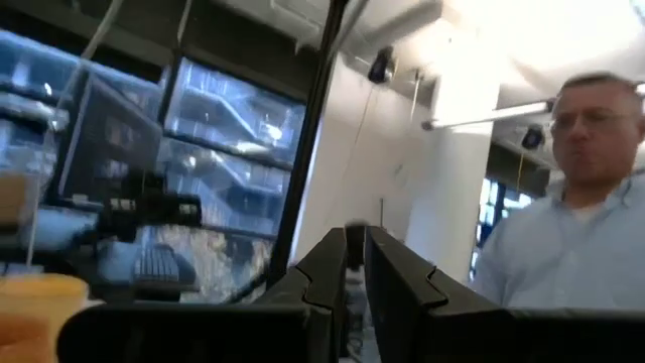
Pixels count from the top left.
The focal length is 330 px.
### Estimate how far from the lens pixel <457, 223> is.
~289.8 cm

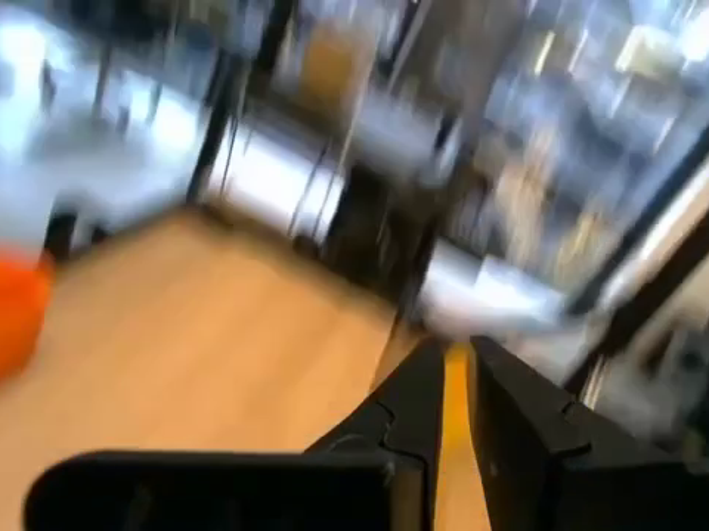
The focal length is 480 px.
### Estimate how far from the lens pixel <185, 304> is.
~64.2 cm

